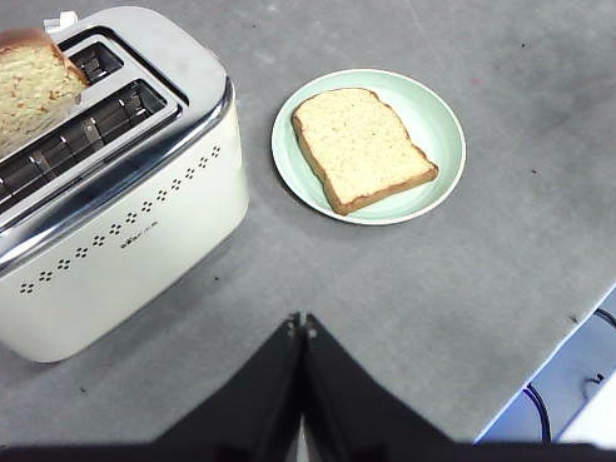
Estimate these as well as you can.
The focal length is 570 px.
The real-world width of the bread at pixel column 357, row 145 is close to 11.1 cm.
The sage-green plate is approximately 20.7 cm in width.
Seen from the camera, of the bread at pixel column 357, row 145 and the toaster the further one is the bread.
From the viewpoint of this photo, the sage-green plate is 63.7 cm away.
